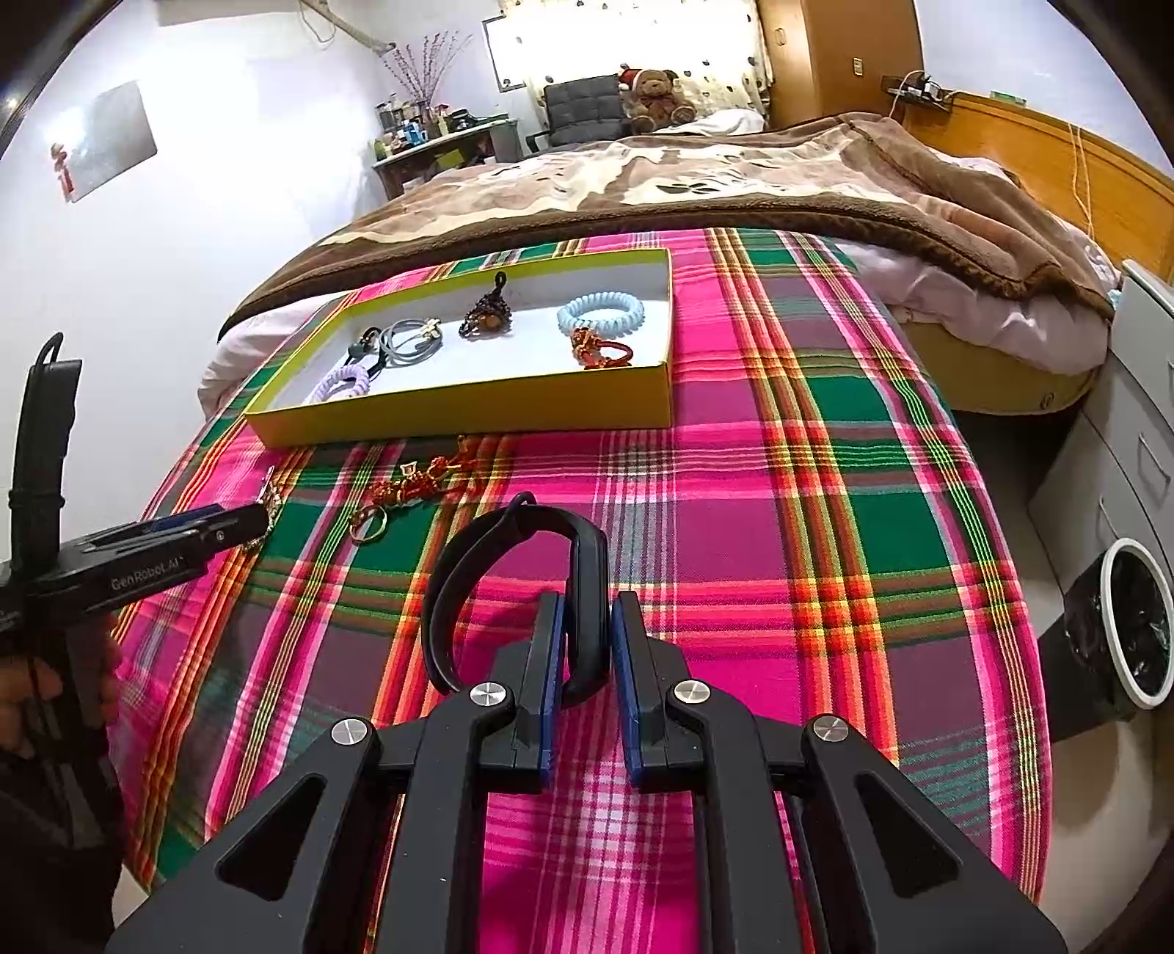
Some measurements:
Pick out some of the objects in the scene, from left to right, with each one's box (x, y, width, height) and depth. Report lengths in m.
brown floral blanket: [222, 113, 890, 222], 0.791 m
yellow and white box: [245, 249, 428, 199], 0.186 m
purple coiled hair tie: [309, 363, 62, 40], 0.278 m
gold ring: [349, 504, 40, 41], 0.200 m
light blue coiled bracelet: [557, 291, 88, 47], 0.279 m

